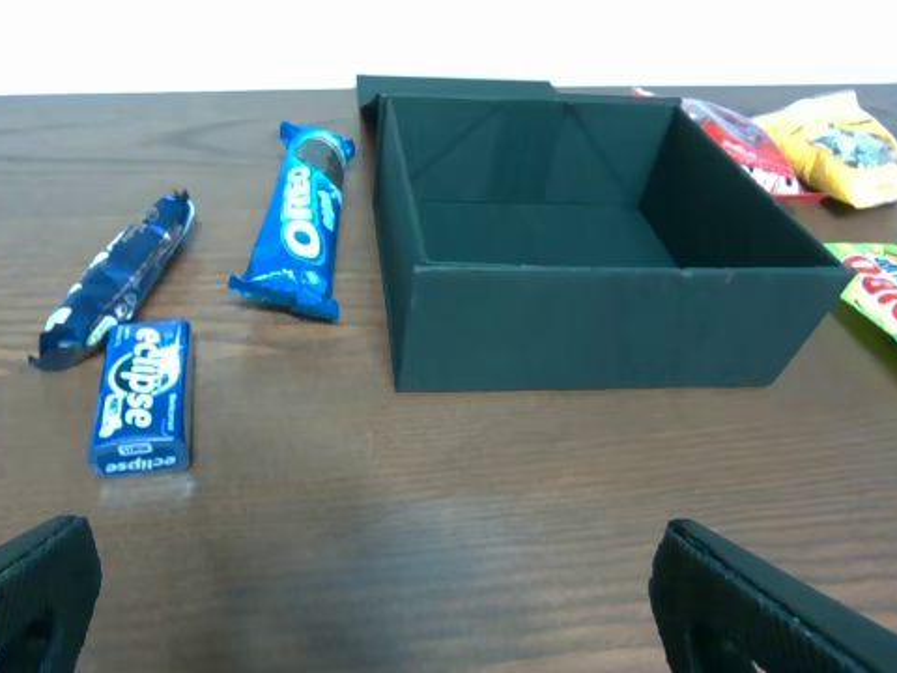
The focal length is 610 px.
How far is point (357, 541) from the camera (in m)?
0.246
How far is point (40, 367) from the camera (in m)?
0.291
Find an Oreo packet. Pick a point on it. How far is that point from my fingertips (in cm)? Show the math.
Where the fingertips would meet: at (364, 552), depth ≈ 9.5 cm
Oreo packet: at (107, 296), depth ≈ 31.0 cm
Ahead = object depth − fingertip depth = 31.0 − 9.5 = 21.5 cm
Right of the fingertips ≈ -13.4 cm
Down from the fingertips ≈ -5.5 cm
Distance = √(ahead² + right² + down²) = √(21.5² + (-13.4)² + (-5.5)²) = 25.9 cm
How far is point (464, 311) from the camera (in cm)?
26.3
